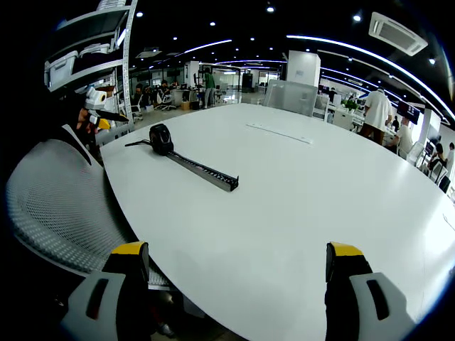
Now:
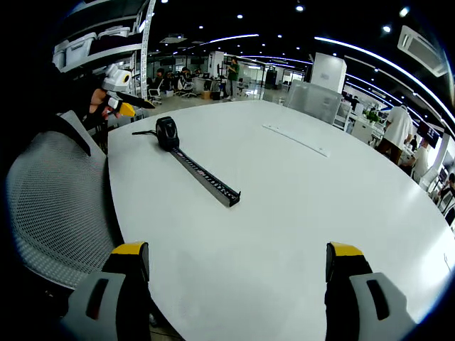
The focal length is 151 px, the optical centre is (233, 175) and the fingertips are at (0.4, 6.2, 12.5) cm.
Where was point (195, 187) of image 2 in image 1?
[195, 180]
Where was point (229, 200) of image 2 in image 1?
[229, 185]
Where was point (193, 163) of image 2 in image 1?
[190, 161]
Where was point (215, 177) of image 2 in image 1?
[212, 170]
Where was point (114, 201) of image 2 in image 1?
[119, 203]
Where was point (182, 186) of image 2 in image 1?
[183, 181]
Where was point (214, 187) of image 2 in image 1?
[213, 177]
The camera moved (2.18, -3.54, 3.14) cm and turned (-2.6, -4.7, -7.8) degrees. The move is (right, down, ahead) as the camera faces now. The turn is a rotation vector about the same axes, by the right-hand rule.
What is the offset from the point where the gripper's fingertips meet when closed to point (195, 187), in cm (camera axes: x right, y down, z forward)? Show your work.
Same point in image 1: (195, 180)
Lens distortion: small
Without the rotation = (195, 180) rotated by (2.6, 4.7, 7.8) degrees = (208, 169)
Disparity in y = 169 - 187 = -18 px
Pixels from centre = 169 - 175 = -6 px
Depth = (focal length * move down - pixels from centre * move ahead) / disparity = (151 * (-3.54) - (-6) * 3.14) / (-18) = (-534.54 - (-18.84)) / (-18) = -515.7 / (-18) = 28.7 cm
Right of the camera = (x - centre x) * depth / focal length = (195 - 233) * 28.7 / 151 = -7.2 cm
Down from the camera = (y - centre y) * depth / focal length = (187 - 175) * 28.7 / 151 = 2.3 cm
Offset = (right, down, depth) - fingertips = (-7.2, 2.3, 28.7) - (0.4, 6.2, 12.5) = (-7.6, -3.9, 16.2) cm
Would closing now pinch that exact spot? no
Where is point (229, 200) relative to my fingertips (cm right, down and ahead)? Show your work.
Same point in image 1: (229, 185)
Lens distortion: small
Without the rotation = (229, 185) rotated by (2.6, 4.7, 7.8) degrees = (241, 178)
Disparity in y = 178 - 200 = -22 px
Pixels from centre = 178 - 175 = 3 px
Depth = (focal length * move down - pixels from centre * move ahead) / disparity = (151 * (-3.54) - 3 * 3.14) / (-22) = (-534.54 - 9.42) / (-22) = -543.96 / (-22) = 24.7 cm
Right of the camera: about -0.7 cm
Down from the camera: about 4.3 cm
Offset = (right, down, depth) - fingertips = (-0.7, 4.3, 24.7) - (0.4, 6.2, 12.5) = (-1.1, -1.9, 12.2) cm
Would closing now pinch that exact spot? no
